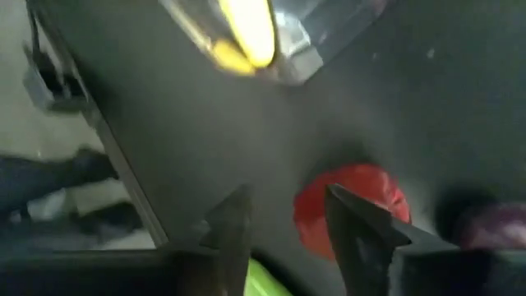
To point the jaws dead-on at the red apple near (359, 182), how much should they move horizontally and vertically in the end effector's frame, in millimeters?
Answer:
Right 53 mm; down 32 mm.
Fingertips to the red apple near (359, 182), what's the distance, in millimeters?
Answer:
Roughly 95 mm.
